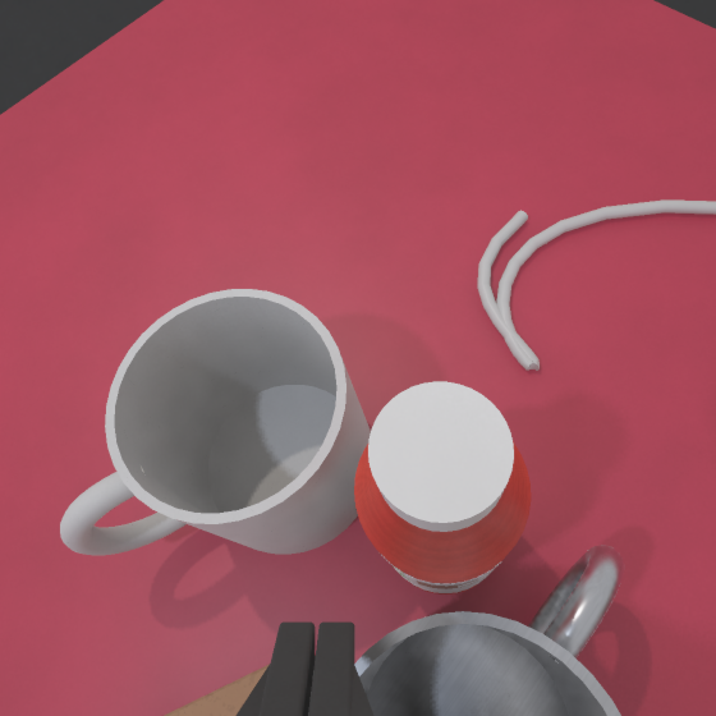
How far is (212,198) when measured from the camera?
32.8cm

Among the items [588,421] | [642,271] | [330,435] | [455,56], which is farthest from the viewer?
[455,56]

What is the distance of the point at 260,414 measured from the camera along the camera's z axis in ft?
0.877

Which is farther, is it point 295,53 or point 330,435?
point 295,53

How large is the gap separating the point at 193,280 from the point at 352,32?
0.192 metres

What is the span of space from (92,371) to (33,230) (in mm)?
104

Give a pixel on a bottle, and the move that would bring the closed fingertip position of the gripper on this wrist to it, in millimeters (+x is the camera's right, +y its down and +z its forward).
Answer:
[443,487], offset (26, -38, -12)

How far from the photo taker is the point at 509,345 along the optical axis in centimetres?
26.5

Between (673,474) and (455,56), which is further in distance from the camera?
(455,56)

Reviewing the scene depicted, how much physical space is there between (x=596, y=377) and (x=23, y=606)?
0.868ft

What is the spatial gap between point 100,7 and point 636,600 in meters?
2.265

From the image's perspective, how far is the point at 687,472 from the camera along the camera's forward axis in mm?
237

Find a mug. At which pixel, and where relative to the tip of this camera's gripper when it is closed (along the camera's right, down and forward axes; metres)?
(496, 661), offset (0.060, 0.046, 0.084)

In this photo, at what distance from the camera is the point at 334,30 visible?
0.370 m

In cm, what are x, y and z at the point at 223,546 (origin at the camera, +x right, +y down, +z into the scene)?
(-5.7, 8.0, 25.0)

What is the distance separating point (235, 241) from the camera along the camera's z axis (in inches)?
12.36

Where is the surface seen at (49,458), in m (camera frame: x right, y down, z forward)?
(-0.145, 0.047, 0.277)

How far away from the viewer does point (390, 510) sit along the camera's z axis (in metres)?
0.138

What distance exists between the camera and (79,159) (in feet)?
1.162
